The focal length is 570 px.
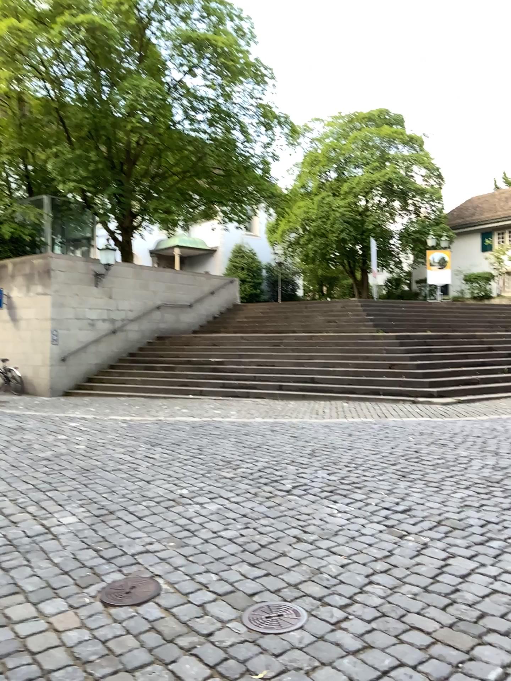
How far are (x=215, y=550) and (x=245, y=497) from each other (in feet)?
3.54

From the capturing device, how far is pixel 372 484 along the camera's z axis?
4.72 meters

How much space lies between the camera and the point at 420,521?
3812 millimetres

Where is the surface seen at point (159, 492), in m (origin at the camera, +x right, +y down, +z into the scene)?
(-0.79, 1.25, 4.62)

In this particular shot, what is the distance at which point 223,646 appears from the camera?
2393 millimetres

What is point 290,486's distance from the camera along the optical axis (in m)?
4.74

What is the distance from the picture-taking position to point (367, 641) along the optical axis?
240 cm

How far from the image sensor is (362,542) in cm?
348

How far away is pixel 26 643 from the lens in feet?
8.07

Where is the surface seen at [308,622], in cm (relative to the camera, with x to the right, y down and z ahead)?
(24, 128, 256)

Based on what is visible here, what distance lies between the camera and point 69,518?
4.01 metres

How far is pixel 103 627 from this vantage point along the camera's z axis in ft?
8.43

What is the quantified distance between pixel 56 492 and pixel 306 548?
2.29 m

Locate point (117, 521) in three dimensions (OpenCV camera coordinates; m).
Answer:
(-0.97, 1.27, 3.95)
